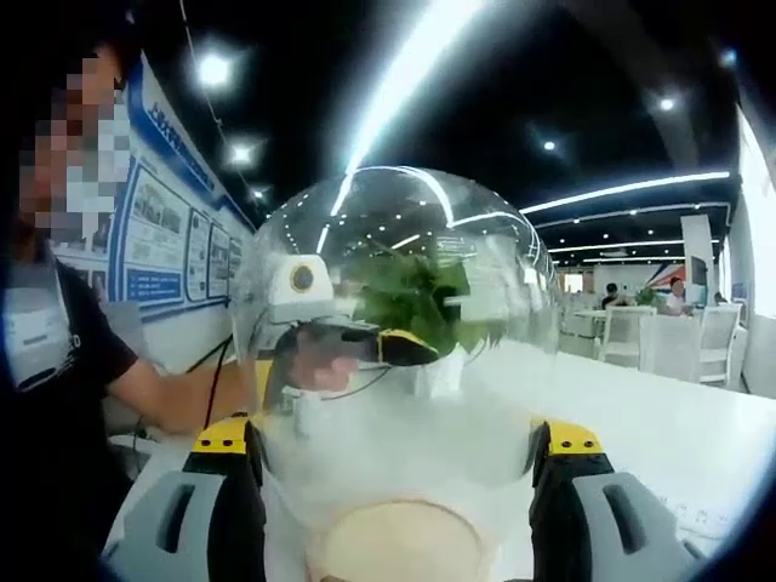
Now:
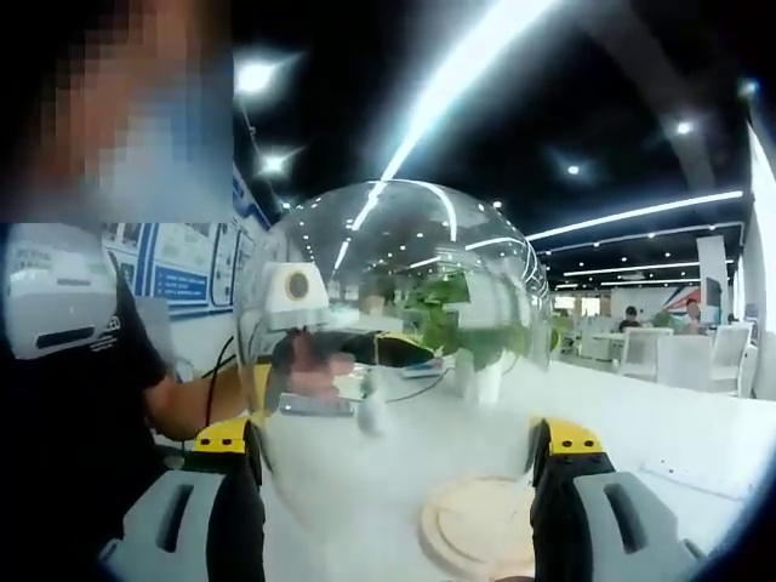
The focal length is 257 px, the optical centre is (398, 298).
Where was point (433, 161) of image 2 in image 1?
[403, 141]
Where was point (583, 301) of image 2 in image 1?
[566, 277]
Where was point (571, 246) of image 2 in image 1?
[551, 223]
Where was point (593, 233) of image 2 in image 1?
[573, 210]
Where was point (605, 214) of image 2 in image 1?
[585, 190]
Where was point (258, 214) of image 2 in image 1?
[232, 205]
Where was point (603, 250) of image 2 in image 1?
[583, 227]
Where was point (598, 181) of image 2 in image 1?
[577, 157]
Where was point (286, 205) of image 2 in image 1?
[258, 194]
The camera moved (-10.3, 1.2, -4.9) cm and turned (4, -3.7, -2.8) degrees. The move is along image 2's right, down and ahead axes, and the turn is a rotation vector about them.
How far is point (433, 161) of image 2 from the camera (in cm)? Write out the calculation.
In image 1: (403, 141)
Lens distortion: too large to triangulate
Depth ~ 284.8 cm
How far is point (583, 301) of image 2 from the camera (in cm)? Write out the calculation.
In image 1: (566, 277)
Lens distortion: too large to triangulate
Depth ~ 453.1 cm
